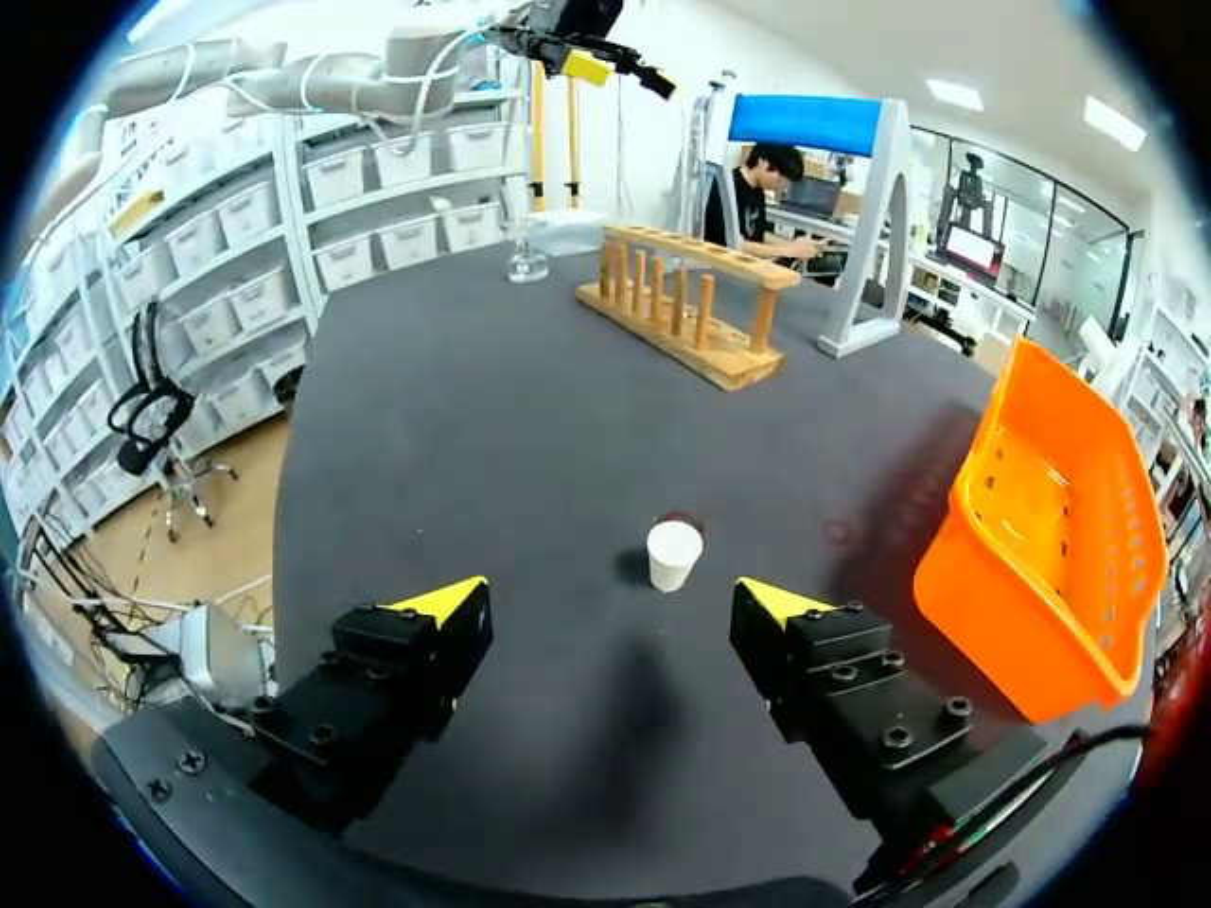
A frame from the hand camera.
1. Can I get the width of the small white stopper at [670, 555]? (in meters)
0.020 m
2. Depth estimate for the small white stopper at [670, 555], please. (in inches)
5.7 in
